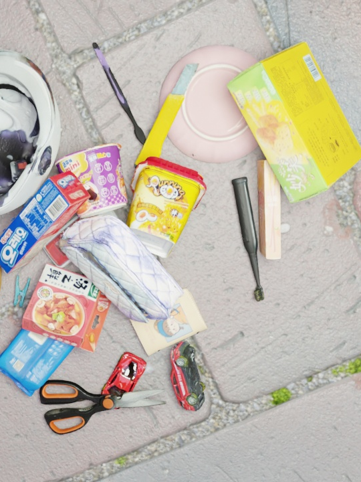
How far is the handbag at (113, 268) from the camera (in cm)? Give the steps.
Opposite edges: (78, 221), (168, 317)
Actual span ≈ 21.0 cm
Apparent span = √((168 - 78)² + (317 - 221)²) = 132 px
Focal length ≈ 610 px
Depth = focal length × actual span / apparent span = 610 × 21.0 / 132 = 97.0 cm
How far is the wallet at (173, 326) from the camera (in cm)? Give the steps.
Opposite edges: (137, 337), (198, 307)
Actual span ≈ 11.7 cm
Apparent span = √((198 - 137)² + (337 - 307)²) = 68 px
Depth = focal length × actual span / apparent span = 610 × 11.7 / 68 = 105.0 cm
